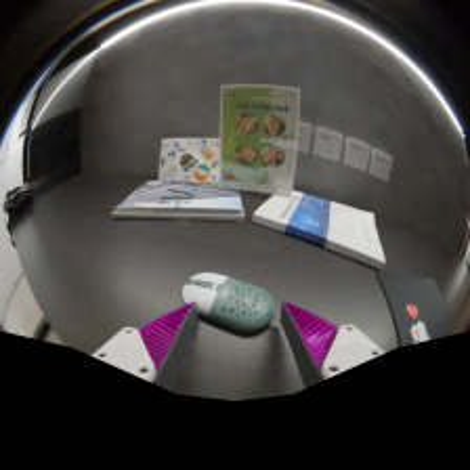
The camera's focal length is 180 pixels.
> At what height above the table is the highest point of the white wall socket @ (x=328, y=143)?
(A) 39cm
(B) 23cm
B
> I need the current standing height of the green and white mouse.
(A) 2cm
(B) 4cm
B
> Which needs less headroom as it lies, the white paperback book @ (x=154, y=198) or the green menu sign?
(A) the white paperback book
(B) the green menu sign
A
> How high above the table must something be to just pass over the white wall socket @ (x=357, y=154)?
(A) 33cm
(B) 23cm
B
